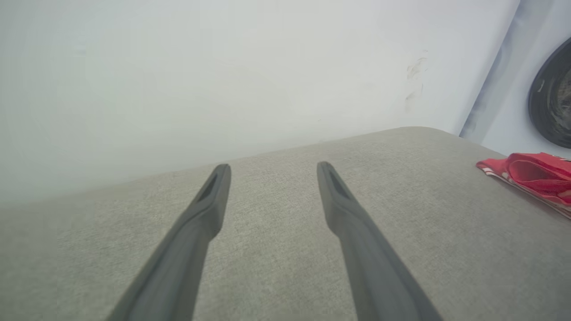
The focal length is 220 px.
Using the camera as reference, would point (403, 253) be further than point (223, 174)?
Yes

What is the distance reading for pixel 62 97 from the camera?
0.341 metres

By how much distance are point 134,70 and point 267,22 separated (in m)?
0.259

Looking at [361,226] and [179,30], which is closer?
[361,226]

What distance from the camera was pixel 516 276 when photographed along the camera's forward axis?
0.189 m

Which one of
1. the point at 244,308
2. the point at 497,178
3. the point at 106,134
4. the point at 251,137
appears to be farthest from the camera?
the point at 251,137

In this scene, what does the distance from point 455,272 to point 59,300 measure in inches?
12.93

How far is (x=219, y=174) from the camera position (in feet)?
0.297

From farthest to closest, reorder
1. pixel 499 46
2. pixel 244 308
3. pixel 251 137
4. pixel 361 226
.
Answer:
pixel 499 46 > pixel 251 137 > pixel 244 308 > pixel 361 226

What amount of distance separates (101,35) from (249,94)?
0.263 metres

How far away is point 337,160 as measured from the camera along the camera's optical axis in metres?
0.359

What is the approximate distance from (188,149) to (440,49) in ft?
2.661

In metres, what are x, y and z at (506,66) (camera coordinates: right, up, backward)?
(0.849, 0.333, -0.787)

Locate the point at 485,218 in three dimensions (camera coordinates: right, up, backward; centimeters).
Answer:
(24.1, -7.8, -25.2)

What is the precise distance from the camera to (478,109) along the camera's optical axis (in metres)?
0.901

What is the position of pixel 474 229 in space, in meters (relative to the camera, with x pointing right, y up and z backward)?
(0.212, -0.085, -0.235)

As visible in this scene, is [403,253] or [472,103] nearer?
[403,253]

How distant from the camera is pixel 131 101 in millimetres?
387

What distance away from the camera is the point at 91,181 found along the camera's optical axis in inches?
16.34

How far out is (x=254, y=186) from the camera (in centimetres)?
29.0

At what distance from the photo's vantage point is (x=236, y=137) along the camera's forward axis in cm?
51.1

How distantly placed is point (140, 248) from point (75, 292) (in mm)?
53

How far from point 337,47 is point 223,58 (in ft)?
0.900
